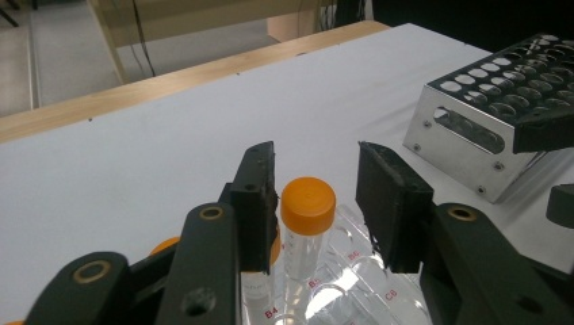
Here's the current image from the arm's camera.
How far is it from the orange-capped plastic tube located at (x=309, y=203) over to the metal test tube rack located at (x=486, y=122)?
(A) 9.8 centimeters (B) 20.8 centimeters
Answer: B
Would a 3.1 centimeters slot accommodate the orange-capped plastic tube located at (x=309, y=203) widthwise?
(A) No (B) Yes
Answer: B
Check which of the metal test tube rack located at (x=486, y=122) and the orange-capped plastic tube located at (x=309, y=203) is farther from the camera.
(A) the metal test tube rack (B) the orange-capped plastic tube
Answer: A
